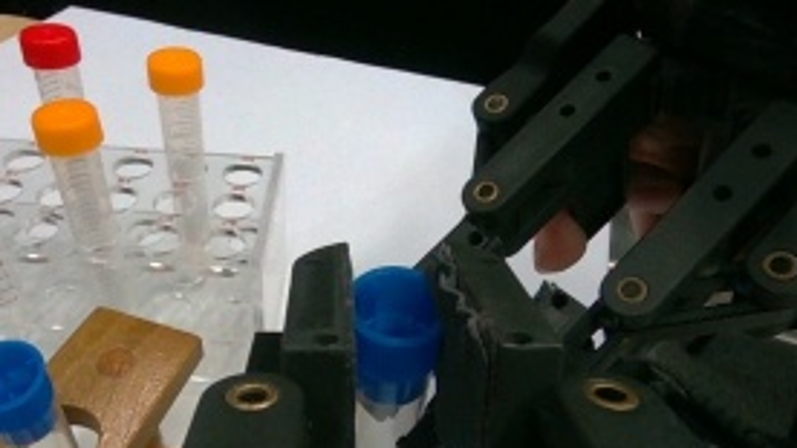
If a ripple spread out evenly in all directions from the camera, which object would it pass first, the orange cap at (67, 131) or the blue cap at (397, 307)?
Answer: the blue cap
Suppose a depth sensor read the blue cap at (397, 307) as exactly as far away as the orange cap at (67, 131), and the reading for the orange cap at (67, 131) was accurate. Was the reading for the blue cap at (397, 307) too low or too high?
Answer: too high
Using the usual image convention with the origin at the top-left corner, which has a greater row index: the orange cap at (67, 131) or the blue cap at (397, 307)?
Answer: the blue cap
